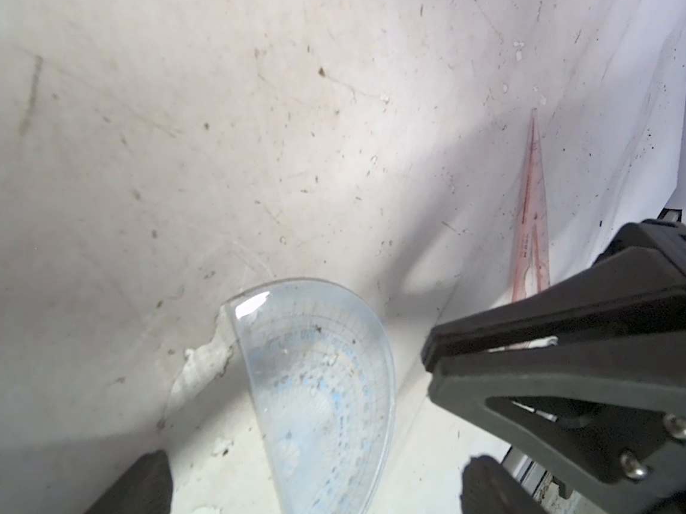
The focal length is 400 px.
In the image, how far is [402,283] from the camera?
0.499ft

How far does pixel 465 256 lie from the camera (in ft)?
0.595

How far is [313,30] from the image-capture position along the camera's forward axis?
10.8cm

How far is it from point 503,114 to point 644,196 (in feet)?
1.016

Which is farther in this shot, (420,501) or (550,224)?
(550,224)

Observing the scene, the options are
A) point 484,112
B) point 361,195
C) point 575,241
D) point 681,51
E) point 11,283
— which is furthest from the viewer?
point 681,51

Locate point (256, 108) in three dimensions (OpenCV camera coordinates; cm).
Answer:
(-2.2, -3.5, 9.9)

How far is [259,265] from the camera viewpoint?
0.107 metres

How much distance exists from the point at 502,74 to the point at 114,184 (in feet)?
0.547

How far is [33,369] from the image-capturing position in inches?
2.94

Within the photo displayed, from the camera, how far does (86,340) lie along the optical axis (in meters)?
0.080

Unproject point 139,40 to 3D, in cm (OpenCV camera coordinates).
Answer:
(-4.1, -4.1, 7.8)

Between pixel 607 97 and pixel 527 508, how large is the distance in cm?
29.4

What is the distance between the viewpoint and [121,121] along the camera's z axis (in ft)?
0.258

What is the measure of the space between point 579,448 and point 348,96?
133 millimetres

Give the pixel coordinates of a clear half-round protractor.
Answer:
(318, 411)

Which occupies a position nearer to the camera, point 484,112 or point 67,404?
point 67,404

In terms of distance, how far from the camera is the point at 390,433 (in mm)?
161
